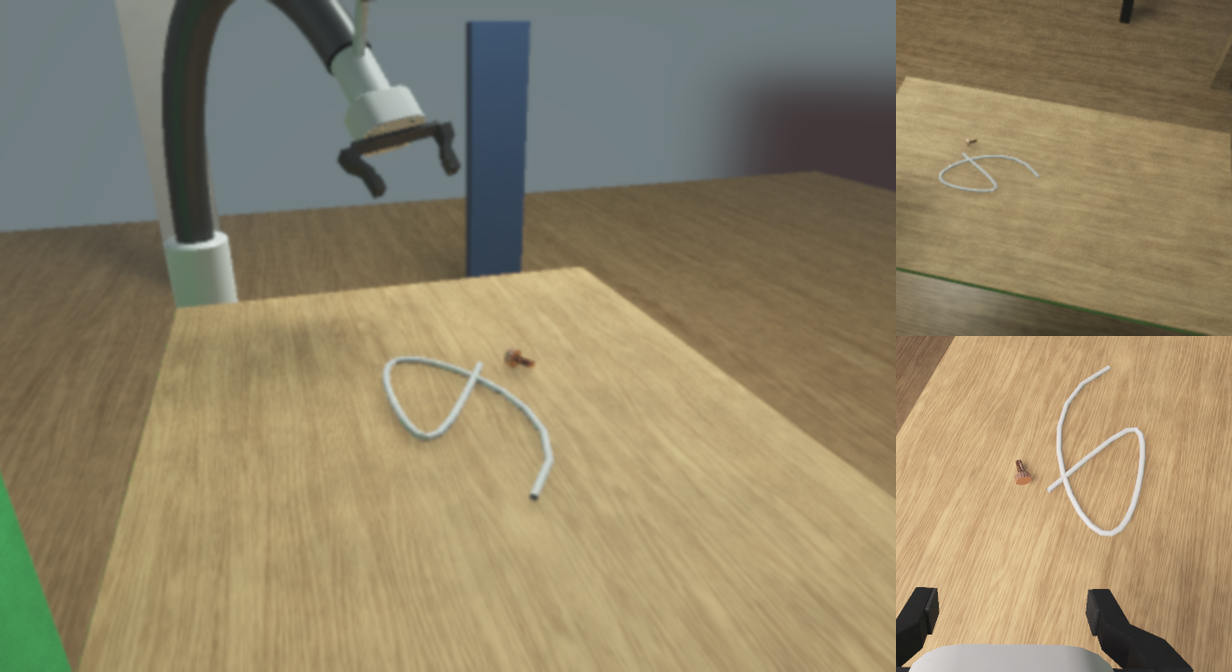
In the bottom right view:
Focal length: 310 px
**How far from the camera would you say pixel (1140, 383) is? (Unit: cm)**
44 cm

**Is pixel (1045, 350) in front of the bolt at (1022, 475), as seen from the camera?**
no

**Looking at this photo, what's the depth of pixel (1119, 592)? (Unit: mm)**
324 mm

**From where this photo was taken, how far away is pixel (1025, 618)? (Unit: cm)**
31 cm

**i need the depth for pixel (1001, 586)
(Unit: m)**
0.32 m

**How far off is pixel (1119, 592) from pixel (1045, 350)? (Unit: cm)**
35 cm

